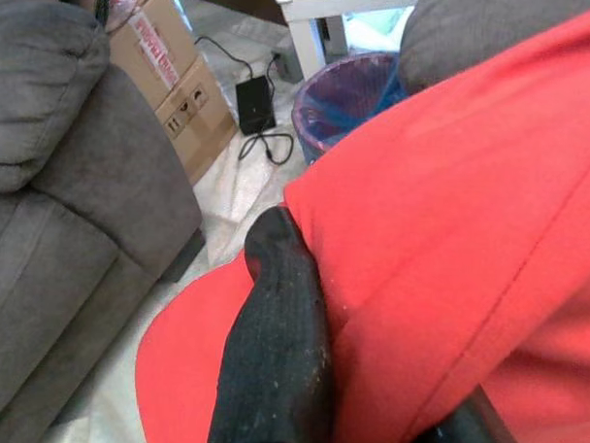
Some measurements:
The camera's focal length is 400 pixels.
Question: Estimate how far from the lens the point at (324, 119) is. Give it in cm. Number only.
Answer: 71.8

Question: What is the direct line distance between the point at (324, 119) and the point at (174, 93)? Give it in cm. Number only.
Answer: 37.0

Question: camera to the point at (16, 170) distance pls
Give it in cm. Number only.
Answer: 48.8

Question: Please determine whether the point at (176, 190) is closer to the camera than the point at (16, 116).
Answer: No.

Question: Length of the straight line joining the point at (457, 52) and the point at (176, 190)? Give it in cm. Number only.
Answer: 57.4

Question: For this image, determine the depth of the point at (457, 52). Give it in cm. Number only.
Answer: 29.2

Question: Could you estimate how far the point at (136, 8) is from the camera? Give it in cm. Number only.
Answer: 75.2

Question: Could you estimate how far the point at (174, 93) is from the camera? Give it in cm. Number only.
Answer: 87.1

